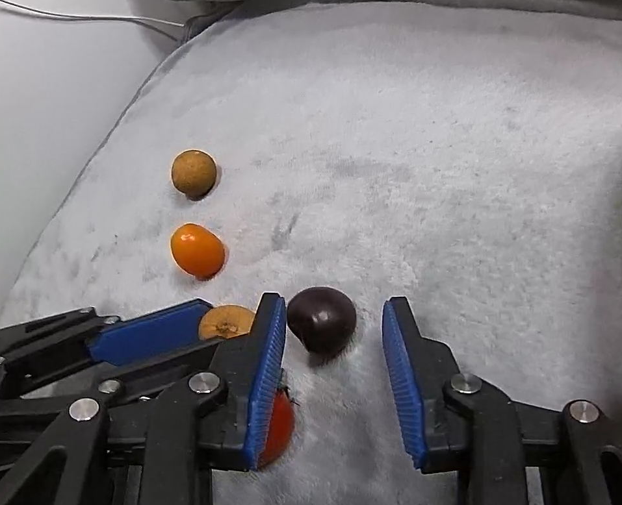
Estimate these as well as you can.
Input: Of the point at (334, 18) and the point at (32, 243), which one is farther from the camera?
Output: The point at (32, 243).
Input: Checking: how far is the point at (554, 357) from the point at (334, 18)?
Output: 0.256 meters.
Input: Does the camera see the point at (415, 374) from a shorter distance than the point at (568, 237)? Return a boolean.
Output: True
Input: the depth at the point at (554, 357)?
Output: 0.104 meters.
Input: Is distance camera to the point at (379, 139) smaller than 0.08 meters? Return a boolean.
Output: False
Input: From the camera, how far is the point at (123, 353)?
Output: 0.158 meters.
